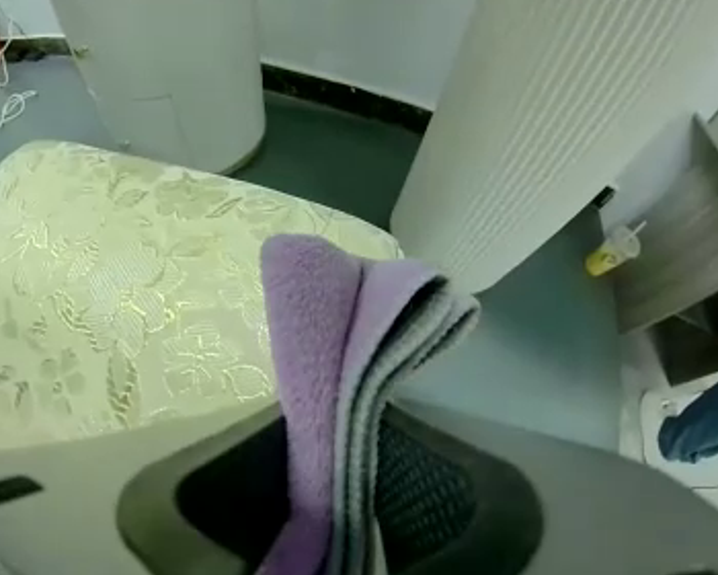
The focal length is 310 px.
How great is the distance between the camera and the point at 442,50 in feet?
2.06

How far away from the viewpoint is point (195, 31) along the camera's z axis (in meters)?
0.36

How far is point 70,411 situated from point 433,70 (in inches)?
35.75

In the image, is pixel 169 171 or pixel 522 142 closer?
pixel 169 171

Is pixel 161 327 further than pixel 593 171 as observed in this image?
No

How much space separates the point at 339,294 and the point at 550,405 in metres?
0.73

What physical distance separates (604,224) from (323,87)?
1010mm

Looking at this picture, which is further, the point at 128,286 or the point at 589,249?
the point at 589,249

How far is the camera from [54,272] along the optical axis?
124 mm

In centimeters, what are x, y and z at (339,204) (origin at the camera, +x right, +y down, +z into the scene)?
(-4.6, -19.9, 72.4)

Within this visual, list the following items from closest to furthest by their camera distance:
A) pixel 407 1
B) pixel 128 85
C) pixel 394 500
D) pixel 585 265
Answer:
pixel 394 500, pixel 128 85, pixel 407 1, pixel 585 265

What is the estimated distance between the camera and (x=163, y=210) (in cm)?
15.3

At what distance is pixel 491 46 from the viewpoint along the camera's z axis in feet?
0.90

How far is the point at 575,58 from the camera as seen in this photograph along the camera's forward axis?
213 millimetres

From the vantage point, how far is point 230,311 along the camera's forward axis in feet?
0.45

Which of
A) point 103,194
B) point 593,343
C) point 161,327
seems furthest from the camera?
point 593,343

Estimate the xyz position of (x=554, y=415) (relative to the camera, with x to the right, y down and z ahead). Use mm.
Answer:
(429, 290, 621)

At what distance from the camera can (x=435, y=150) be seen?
451 mm

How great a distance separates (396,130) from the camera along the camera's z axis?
0.86 m

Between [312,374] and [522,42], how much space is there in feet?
1.17

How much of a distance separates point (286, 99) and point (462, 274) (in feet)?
2.46

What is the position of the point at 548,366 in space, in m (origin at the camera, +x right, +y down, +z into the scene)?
(0.430, 0.188, 0.659)

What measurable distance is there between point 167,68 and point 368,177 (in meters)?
0.53
